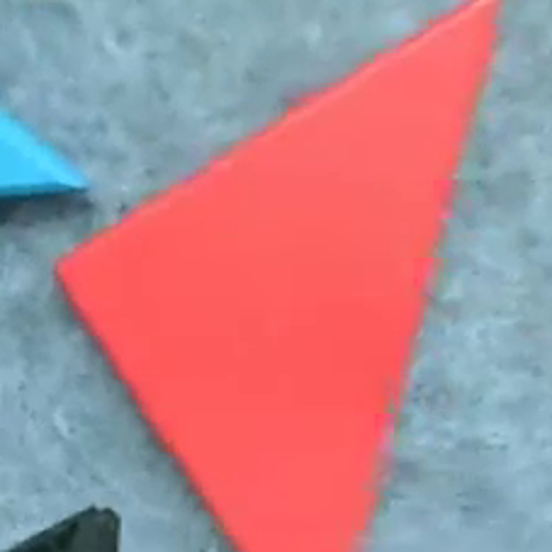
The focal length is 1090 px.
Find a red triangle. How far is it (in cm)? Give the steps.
Location: (254, 300)
Edge pixels: (88, 243), (415, 328)
Apparent size = √((415 - 88)² + (328 - 243)²) = 338 px
Real size ≈ 4.5 cm
Depth = focal length · real size / apparent size = 1090 · 4.5 / 338 = 14.5 cm
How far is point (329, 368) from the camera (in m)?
0.146
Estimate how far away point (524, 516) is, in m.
0.156
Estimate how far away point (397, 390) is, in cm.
14.7
